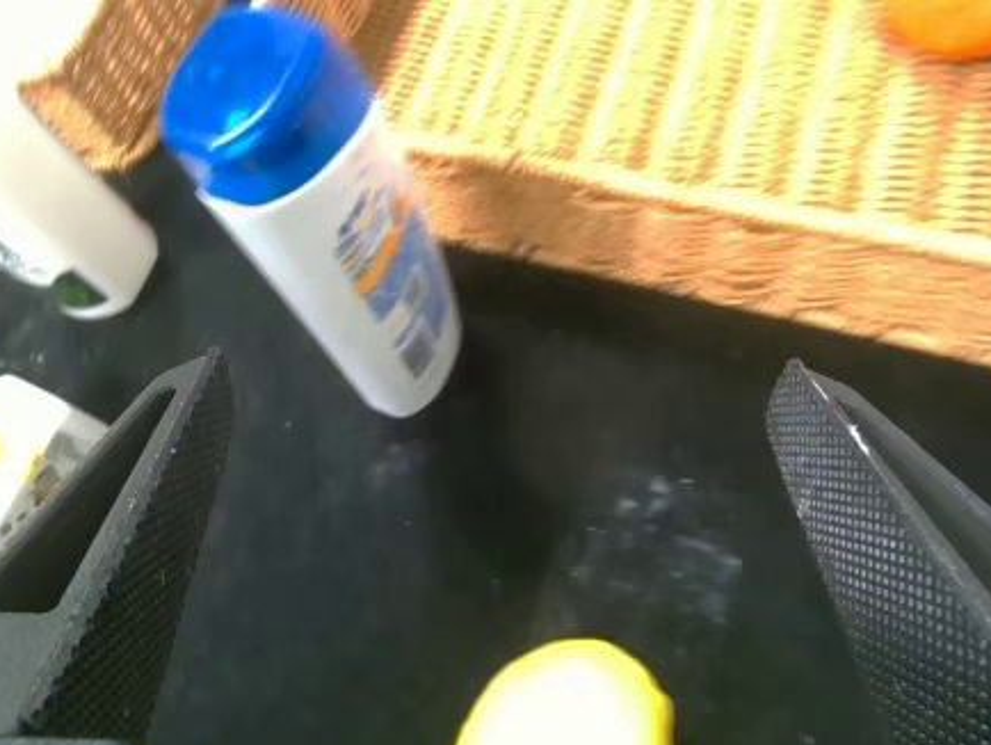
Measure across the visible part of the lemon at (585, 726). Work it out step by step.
Real size: about 6.1 cm
Edge pixels: (462, 726), (670, 726)
Apparent size = 670 - 462 = 208 px
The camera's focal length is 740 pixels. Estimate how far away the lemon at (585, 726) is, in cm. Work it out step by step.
Depth = focal length * real size / apparent size = 740 * 6.1 / 208 = 21.7 cm
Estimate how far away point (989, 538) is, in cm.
8.6
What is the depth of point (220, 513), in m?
0.304
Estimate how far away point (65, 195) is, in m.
0.297
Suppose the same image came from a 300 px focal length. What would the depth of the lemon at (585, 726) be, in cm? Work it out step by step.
Depth = focal length * real size / apparent size = 300 * 6.1 / 208 = 8.8 cm
